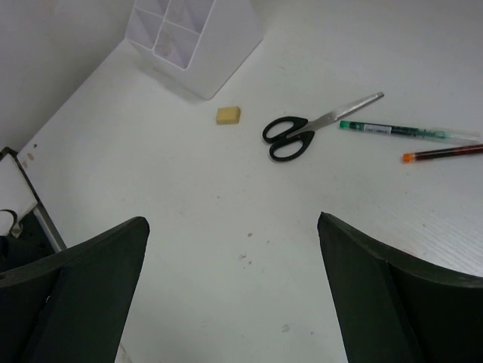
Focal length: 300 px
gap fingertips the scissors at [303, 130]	26.2 cm
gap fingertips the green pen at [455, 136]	29.2 cm
